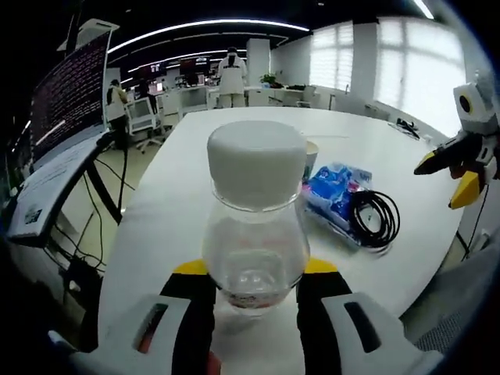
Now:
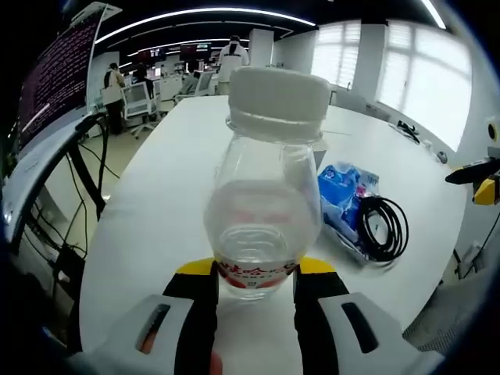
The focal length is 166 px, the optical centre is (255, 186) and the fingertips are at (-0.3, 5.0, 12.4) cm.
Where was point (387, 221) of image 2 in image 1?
[380, 212]
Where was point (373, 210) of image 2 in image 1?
[366, 203]
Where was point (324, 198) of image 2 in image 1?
[318, 194]
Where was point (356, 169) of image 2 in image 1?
[348, 168]
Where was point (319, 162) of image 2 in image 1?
[311, 164]
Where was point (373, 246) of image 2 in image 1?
[365, 234]
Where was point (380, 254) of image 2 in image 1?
[374, 241]
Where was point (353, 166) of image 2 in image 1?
[345, 166]
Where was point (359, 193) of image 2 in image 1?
[352, 188]
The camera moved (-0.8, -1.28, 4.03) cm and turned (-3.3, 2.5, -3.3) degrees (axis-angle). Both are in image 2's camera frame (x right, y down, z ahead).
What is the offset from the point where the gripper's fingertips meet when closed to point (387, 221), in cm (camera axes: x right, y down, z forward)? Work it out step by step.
In image 1: (380, 212)
Lens distortion: too large to triangulate
Estimated depth: about 20.8 cm
Right of the camera: about 22.3 cm
Down from the camera: about 5.8 cm
From the fingertips = (right, down, depth) - fingertips = (22.3, 5.8, 20.8) - (-0.3, 5.0, 12.4) = (22.6, 0.8, 8.4) cm
Between the fingers? no
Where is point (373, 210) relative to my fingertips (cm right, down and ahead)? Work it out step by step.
In image 1: (366, 203)
Lens distortion: too large to triangulate
Estimated depth: about 22.9 cm
Right of the camera: about 20.3 cm
Down from the camera: about 4.1 cm
From the fingertips = (right, down, depth) - fingertips = (20.3, 4.1, 22.9) - (-0.3, 5.0, 12.4) = (20.6, -0.9, 10.5) cm
Between the fingers? no
